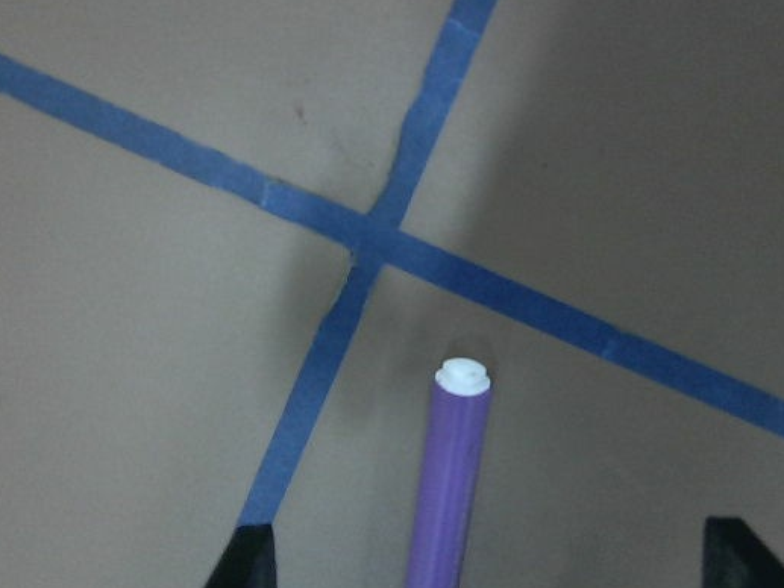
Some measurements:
> how much left or right till im lined up with the purple pen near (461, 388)
Use millimeters.
4 millimetres left.
> how far ahead along the gripper direction is the purple pen
Use millimeters.
~29 millimetres.
> In the end effector frame, what up/down move lines me up with the purple pen? Use millimeters.
27 millimetres up.
